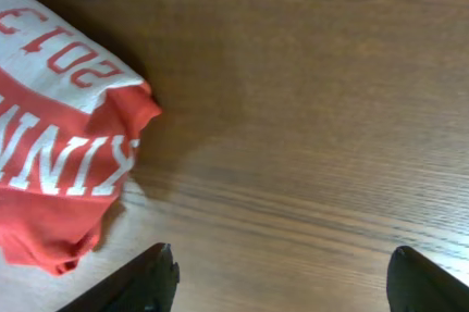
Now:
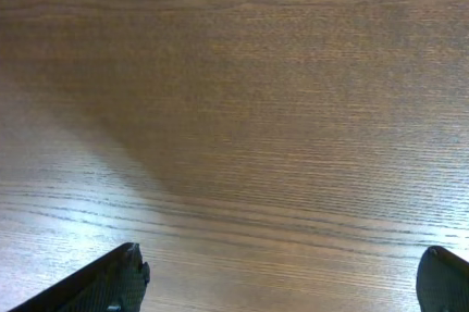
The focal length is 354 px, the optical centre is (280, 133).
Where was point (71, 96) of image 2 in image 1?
[169, 78]
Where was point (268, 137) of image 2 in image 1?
[381, 141]
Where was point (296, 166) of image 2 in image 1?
[406, 175]
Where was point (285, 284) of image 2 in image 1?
[370, 294]
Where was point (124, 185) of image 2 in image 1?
[212, 176]
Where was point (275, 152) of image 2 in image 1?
[386, 158]
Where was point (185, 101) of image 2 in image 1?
[296, 95]
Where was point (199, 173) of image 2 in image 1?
[297, 171]
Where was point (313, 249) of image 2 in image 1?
hidden
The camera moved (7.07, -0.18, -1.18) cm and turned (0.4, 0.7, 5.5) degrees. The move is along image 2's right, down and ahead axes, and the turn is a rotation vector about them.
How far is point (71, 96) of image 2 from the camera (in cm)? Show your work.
Match in image 1: (169, 78)
Lens distortion: small
Without the rotation = (169, 78) rotated by (-0.4, -0.7, -5.5) degrees = (160, 91)
Shift in x = 160 - 71 = 89 px
Pixels from centre = 160 - 280 = -120 px
Depth = (focal length * move right - pixels from centre * move ahead) / shift = (354 * 7.07 - (-120) * (-1.18)) / 89 = (2502.78 - 141.6) / 89 = 2361.18 / 89 = 26.5 cm
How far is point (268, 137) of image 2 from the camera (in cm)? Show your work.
Match in image 1: (381, 141)
Lens distortion: small
Without the rotation = (381, 141) rotated by (-0.4, -0.7, -5.5) degrees = (377, 134)
Shift in x = 377 - 268 = 109 px
Pixels from centre = 377 - 280 = 97 px
Depth = (focal length * move right - pixels from centre * move ahead) / shift = (354 * 7.07 - 97 * (-1.18)) / 109 = (2502.78 - (-114.46)) / 109 = 2617.24 / 109 = 24.0 cm
